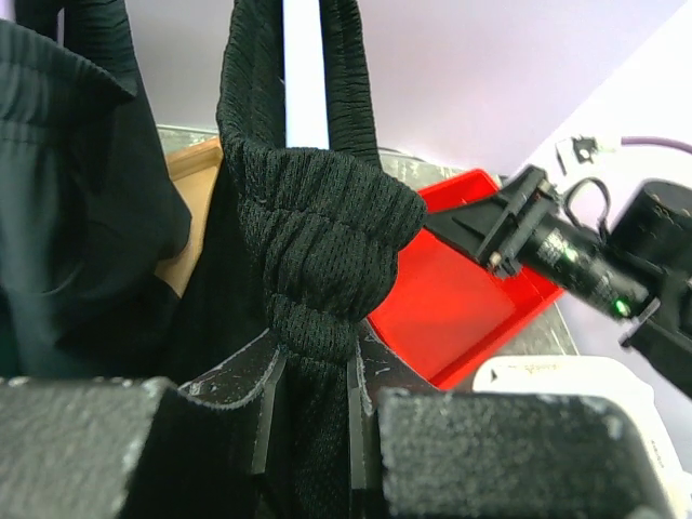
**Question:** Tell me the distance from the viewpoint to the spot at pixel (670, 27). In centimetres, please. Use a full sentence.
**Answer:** Measured from the camera, the spot at pixel (670, 27) is 71.2 cm away.

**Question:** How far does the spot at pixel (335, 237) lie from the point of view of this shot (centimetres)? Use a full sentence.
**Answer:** Along the camera's viewing axis, the spot at pixel (335, 237) is 9.8 cm out.

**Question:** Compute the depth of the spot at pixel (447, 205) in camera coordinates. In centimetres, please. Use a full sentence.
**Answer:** Relative to the camera, the spot at pixel (447, 205) sits at a depth of 86.7 cm.

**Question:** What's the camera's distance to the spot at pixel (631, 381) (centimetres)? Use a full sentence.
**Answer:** Looking through the camera, the spot at pixel (631, 381) is about 68.3 cm away.

